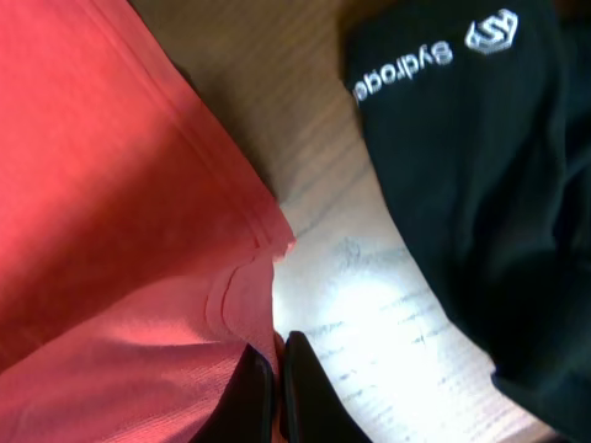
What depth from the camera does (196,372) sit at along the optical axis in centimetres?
20.2

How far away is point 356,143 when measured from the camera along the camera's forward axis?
8.03 inches

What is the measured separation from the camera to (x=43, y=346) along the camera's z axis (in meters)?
0.218

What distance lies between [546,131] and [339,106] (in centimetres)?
9.1

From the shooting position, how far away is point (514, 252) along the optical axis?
0.193 metres

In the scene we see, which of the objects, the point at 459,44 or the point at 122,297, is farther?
the point at 122,297

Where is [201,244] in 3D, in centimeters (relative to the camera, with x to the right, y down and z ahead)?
(-5.0, 1.2, 20.9)

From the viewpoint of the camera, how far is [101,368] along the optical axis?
0.210 m

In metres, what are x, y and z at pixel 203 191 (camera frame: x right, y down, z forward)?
(-0.048, -0.016, 0.205)

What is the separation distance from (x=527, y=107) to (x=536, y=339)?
10.3cm

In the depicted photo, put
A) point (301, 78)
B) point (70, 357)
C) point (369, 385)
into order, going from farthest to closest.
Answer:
1. point (369, 385)
2. point (70, 357)
3. point (301, 78)

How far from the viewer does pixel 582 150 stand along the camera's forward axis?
0.184 m

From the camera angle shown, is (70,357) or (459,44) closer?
(459,44)

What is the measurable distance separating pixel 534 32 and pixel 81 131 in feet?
0.675

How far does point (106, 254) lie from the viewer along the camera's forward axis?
0.211m

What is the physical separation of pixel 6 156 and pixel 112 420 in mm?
149

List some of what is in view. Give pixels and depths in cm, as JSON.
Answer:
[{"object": "logo", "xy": [403, 68], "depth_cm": 17.7}, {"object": "black garment", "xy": [501, 185], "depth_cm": 18.9}]

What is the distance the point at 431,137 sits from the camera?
186mm
